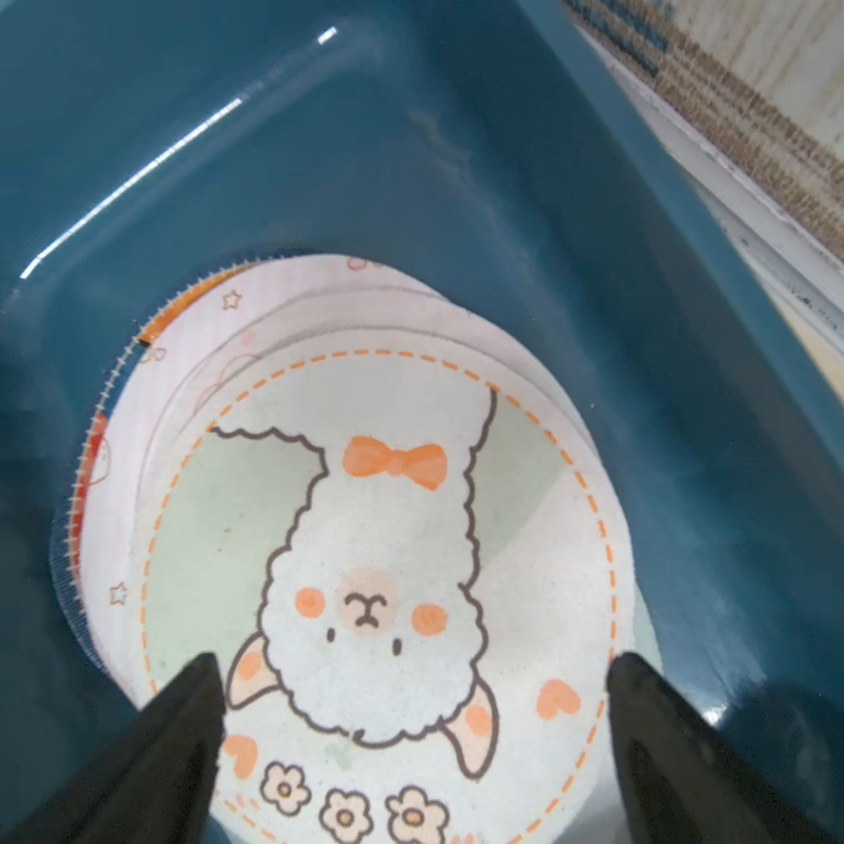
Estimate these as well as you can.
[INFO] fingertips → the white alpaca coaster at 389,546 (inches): 2.8
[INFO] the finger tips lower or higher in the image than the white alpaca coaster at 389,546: lower
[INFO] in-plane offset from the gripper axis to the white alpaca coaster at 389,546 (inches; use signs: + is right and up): -0.4, -0.9
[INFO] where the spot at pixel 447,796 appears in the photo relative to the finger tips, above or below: below
